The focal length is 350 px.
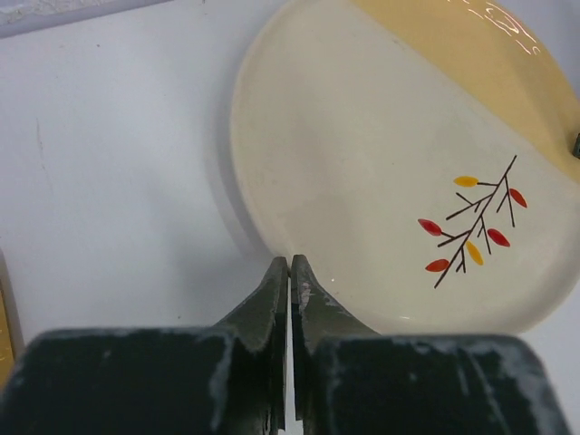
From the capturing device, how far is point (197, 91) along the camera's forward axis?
0.558 feet

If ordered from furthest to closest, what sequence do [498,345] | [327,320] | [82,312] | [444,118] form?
[444,118], [82,312], [327,320], [498,345]

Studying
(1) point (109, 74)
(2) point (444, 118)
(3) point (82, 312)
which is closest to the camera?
(3) point (82, 312)

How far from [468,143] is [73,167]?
18.7 cm

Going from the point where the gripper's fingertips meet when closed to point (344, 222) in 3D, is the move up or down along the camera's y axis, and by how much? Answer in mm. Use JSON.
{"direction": "up", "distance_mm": 20}

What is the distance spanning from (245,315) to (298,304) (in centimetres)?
1.5

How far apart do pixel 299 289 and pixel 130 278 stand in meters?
0.078

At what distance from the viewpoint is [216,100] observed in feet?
0.560

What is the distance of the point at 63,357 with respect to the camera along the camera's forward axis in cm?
3.5

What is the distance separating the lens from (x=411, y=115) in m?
0.180

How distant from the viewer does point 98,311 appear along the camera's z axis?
141mm

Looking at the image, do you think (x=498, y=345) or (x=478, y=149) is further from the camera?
(x=478, y=149)

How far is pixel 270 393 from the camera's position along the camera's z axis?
0.188 feet

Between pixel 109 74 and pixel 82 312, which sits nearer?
pixel 82 312

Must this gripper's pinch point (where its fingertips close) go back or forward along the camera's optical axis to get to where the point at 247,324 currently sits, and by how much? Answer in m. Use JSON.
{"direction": "back", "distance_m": 0.068}

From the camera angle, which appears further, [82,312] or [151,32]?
[151,32]

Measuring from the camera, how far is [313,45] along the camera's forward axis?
0.178 meters

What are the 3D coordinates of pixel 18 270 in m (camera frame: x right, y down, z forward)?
(-0.102, 0.018, 0.139)

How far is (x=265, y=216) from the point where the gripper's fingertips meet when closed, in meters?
0.024

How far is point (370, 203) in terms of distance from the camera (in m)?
0.165

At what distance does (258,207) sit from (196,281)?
1.60 inches

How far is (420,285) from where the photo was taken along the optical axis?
16.1 cm

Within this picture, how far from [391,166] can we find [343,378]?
151 millimetres

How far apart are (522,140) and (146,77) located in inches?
7.76

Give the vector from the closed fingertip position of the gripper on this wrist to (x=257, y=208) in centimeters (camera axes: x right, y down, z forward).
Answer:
(-1.0, -2.5, 0.6)

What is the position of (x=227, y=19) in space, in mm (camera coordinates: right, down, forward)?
(-30, -105, 181)

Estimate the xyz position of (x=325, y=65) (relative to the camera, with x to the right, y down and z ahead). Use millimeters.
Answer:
(20, -79, 176)
